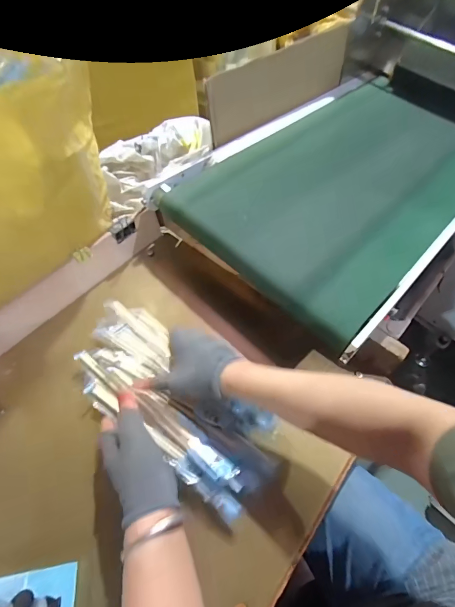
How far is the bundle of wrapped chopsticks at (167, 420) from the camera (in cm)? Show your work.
Opposite edges: (96, 324), (271, 480)
True size: about 31.5 cm
Size in pixels = sqrt((271 - 96)^2 + (480 - 324)^2) = 234 px
Focal length: about 330 px
Depth = focal length * true size / size in pixels = 330 * 31.5 / 234 = 44.4 cm
